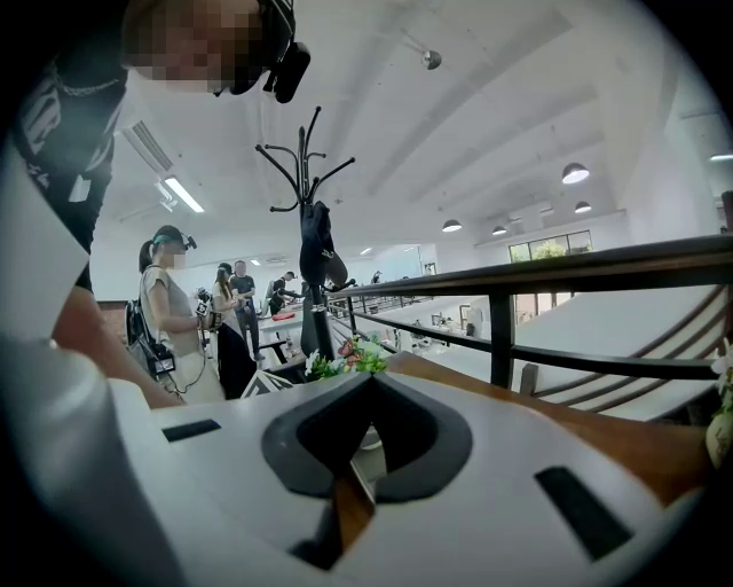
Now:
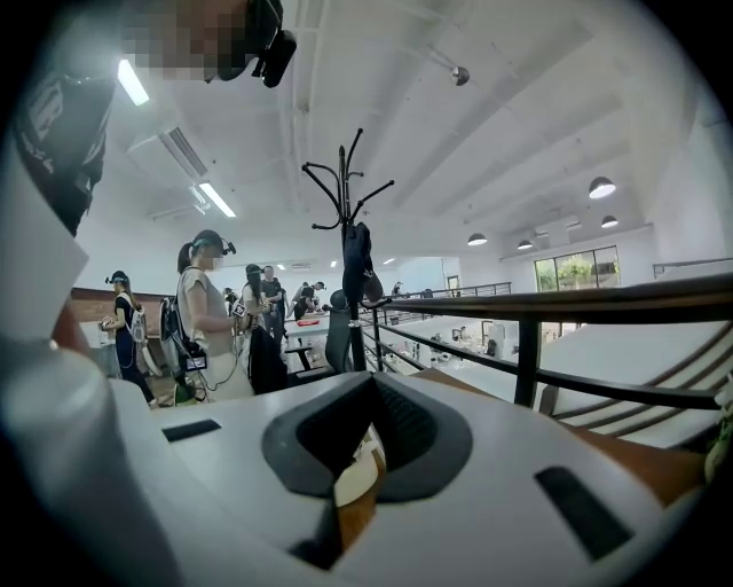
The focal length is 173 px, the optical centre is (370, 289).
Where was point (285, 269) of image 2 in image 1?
[260, 265]
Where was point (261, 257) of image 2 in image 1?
[233, 252]
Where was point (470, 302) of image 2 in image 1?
[438, 279]
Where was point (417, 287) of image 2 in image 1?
[395, 275]
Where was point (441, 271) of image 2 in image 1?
[418, 259]
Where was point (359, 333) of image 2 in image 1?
[323, 318]
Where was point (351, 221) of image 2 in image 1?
[308, 201]
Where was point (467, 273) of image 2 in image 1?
[444, 260]
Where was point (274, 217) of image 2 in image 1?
[244, 210]
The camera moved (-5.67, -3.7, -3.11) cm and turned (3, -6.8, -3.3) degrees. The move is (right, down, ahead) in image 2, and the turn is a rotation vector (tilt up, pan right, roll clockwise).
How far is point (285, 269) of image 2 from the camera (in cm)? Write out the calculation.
In image 1: (260, 265)
Lens distortion: too large to triangulate
Estimated depth ≈ 444.0 cm
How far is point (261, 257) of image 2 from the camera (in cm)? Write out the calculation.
In image 1: (233, 252)
Lens distortion: too large to triangulate
Estimated depth ≈ 400.4 cm
